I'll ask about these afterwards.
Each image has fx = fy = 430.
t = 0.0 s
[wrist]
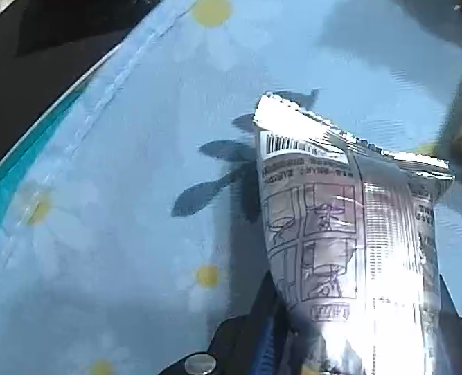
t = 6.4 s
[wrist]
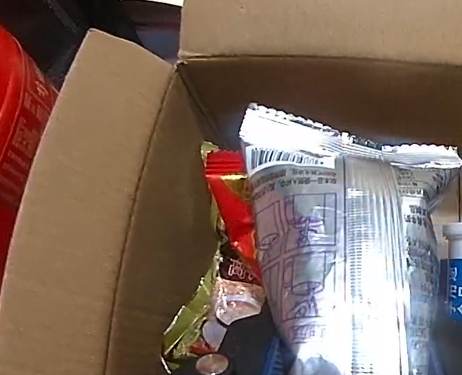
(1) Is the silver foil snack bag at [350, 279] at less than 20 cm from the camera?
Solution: yes
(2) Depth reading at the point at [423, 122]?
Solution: 16.0 cm
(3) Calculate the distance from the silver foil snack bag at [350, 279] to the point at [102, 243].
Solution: 7.9 cm
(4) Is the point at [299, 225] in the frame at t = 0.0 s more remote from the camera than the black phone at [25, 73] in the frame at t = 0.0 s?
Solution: no
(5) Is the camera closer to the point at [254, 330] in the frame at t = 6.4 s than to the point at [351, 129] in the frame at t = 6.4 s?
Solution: yes
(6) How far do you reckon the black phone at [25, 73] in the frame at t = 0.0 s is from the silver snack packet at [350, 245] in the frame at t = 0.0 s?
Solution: 14.7 cm
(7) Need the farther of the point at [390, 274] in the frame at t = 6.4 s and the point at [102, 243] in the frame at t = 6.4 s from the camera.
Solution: the point at [102, 243] in the frame at t = 6.4 s
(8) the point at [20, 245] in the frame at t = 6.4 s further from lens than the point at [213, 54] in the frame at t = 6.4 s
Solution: no
